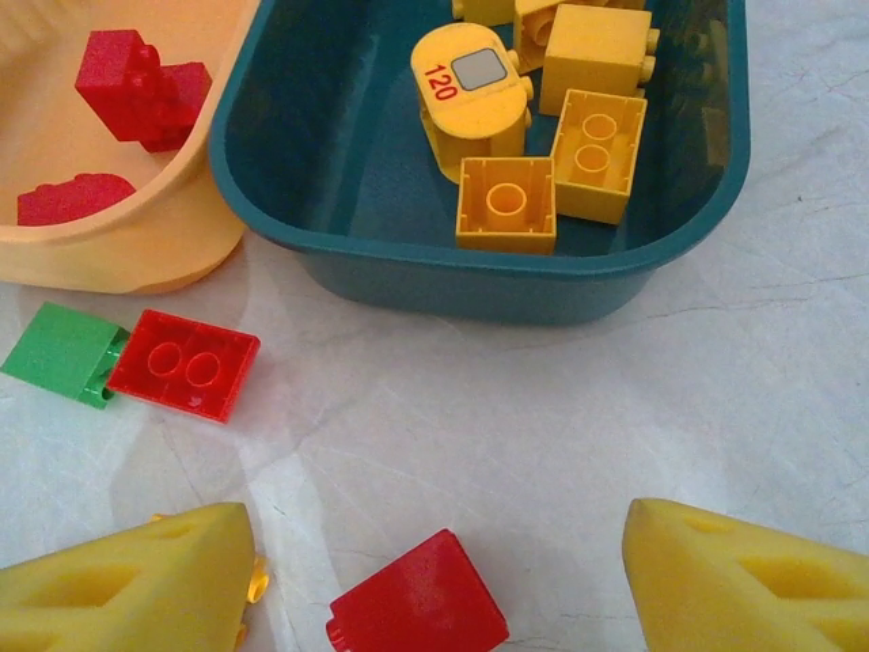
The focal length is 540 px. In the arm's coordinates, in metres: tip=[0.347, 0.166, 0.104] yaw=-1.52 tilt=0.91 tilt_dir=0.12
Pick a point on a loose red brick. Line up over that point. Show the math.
Loose red brick: pixel (414, 614)
Going straight down, the gripper lands at: (456, 549)
Gap right in the picture ≈ -0.011 m
Gap up in the picture ≈ -0.015 m
Picture right, in the arm's axes = (cos(yaw), sin(yaw)) = (cos(-1.52), sin(-1.52)) = (0.051, -0.999)
Picture up, in the arm's axes = (-sin(yaw), cos(yaw)) = (0.999, 0.051)
Move = gap right × picture right + gap up × picture up = -0.011 × (0.051, -0.999) + (-0.015) × (0.999, 0.051) = (-0.016, 0.010) m
Goal = tip + move = (0.347, 0.166) + (-0.016, 0.010) = (0.331, 0.176) m
Distance to move = √((-0.016)² + 0.010²) = 0.019 m
Lined up already (within 0.02 m)? 0.019 < 0.02, so yes
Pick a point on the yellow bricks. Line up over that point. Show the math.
Yellow bricks: pixel (505, 204)
Going straight down, the gripper lands at: (456, 549)
Gap right in the picture ≈ 0.022 m
Gap up in the picture ≈ 0.108 m
Picture right, in the arm's axes = (cos(yaw), sin(yaw)) = (cos(-1.52), sin(-1.52)) = (0.051, -0.999)
Picture up, in the arm's axes = (-sin(yaw), cos(yaw)) = (0.999, 0.051)
Move = gap right × picture right + gap up × picture up = 0.022 × (0.051, -0.999) + 0.108 × (0.999, 0.051) = (0.109, -0.016) m
Goal = tip + move = (0.347, 0.166) + (0.109, -0.016) = (0.456, 0.150) m
Distance to move = √(0.109² + (-0.016)²) = 0.110 m
Lined up already (within 0.02 m)? 0.110 ≥ 0.02, so no
